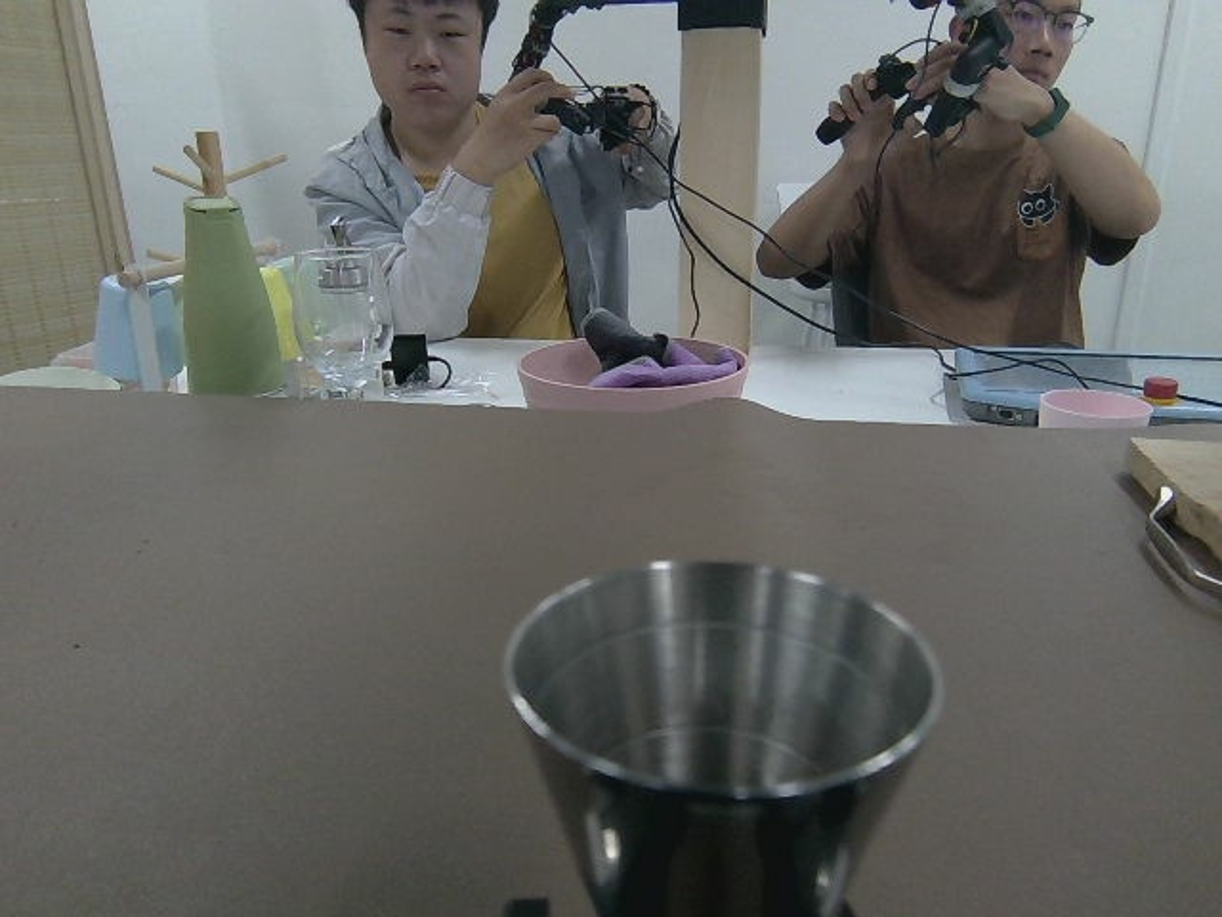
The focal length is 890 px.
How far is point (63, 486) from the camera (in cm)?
47.2
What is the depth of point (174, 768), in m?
0.26
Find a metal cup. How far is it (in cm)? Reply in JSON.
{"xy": [722, 707], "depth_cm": 12.1}
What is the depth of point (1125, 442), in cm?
50.8
